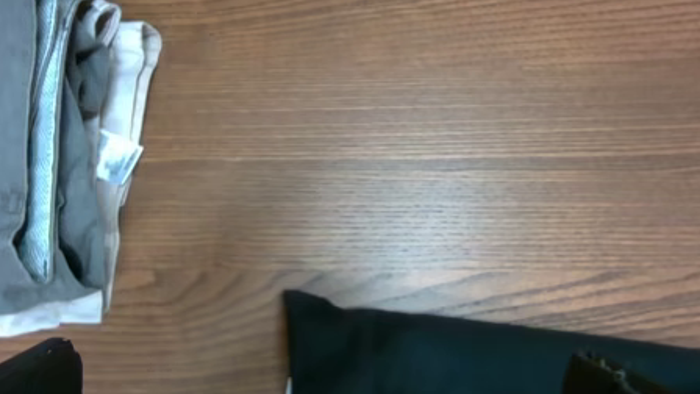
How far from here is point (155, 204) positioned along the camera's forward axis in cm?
40.1

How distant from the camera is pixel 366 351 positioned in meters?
0.392

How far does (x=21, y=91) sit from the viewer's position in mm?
281

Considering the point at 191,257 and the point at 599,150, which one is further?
the point at 599,150

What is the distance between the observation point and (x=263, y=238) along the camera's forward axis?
0.403 metres

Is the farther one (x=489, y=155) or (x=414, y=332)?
(x=489, y=155)

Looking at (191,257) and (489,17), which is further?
(489,17)

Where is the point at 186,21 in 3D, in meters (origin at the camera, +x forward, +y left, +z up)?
(0.425, 0.140, 0.151)

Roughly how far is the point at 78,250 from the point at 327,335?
18.8 cm

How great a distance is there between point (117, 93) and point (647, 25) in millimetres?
451

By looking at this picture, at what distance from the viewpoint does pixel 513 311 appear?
0.407 meters

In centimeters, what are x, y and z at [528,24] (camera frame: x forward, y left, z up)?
(44.5, -15.5, 15.0)

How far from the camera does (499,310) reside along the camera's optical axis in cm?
40.7

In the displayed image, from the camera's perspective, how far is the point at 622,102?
1.442ft

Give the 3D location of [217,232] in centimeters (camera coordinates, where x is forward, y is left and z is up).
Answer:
(40.1, 10.6, -2.8)

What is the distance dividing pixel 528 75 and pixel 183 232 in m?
0.316

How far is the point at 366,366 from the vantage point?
39.0 centimetres

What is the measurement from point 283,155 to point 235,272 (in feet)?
0.334

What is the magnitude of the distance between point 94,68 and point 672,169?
466mm

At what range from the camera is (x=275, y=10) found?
0.432 m

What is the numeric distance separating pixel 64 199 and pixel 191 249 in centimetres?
11.3
